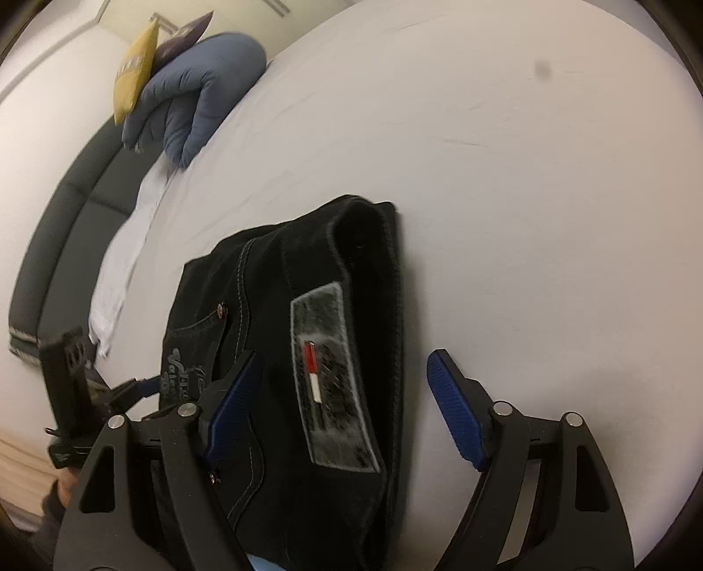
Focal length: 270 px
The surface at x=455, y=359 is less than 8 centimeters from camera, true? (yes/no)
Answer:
no
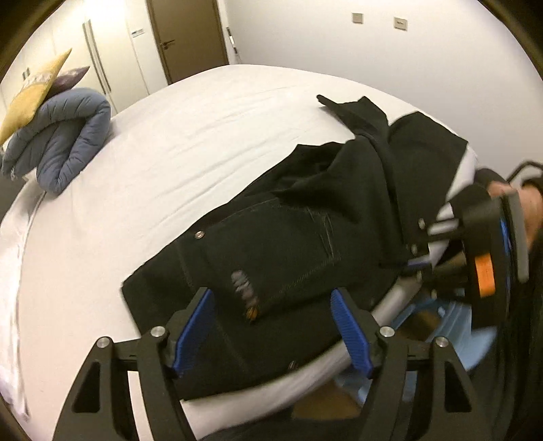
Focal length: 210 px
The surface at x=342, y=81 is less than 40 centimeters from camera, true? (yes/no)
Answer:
no
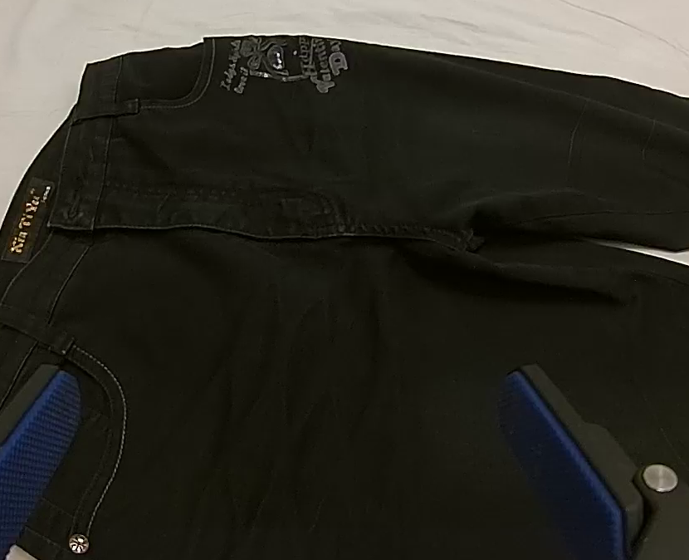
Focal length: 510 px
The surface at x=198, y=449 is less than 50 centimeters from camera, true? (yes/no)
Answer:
yes
